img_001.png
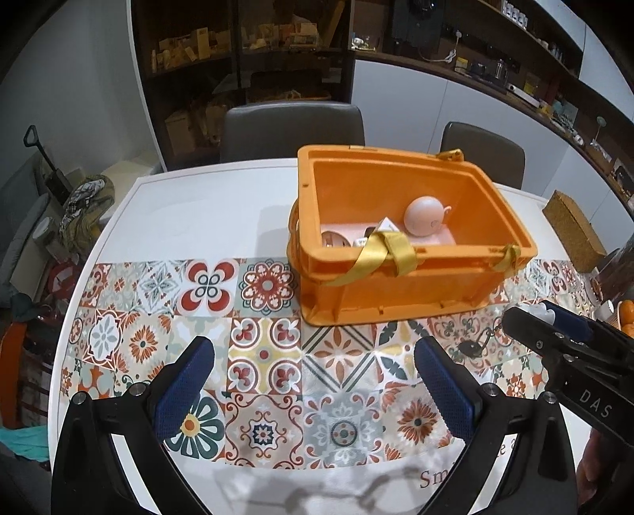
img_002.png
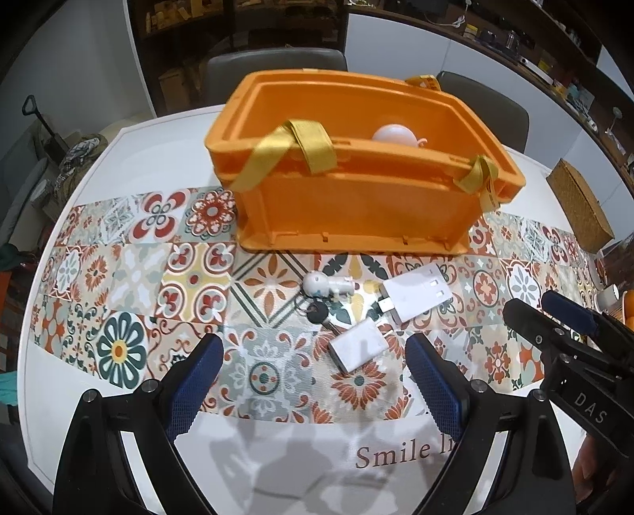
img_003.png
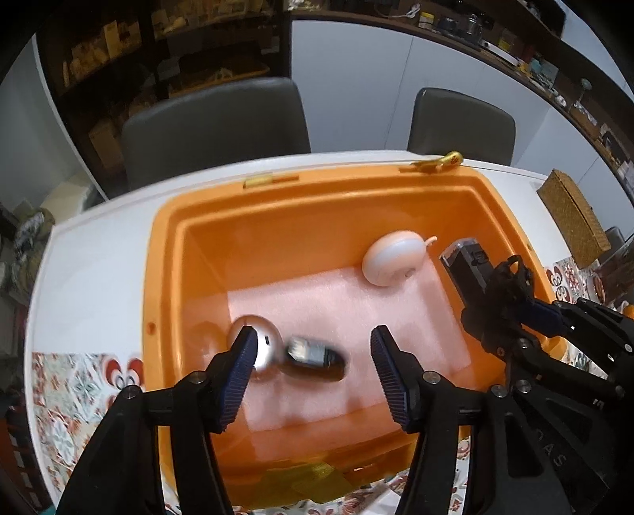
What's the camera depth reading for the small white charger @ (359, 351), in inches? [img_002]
8.2 inches.

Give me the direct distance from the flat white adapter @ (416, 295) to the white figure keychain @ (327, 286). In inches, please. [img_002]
3.8 inches.

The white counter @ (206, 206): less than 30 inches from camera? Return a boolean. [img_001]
True

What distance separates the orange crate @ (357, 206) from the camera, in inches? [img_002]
8.7 inches.

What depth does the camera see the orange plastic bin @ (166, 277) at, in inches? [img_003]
5.1 inches.

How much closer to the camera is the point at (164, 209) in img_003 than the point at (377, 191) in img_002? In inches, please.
1.9 inches.

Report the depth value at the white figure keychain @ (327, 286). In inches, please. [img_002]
9.3 inches.

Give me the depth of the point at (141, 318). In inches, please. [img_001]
11.7 inches.

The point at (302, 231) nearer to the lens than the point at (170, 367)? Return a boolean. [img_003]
False

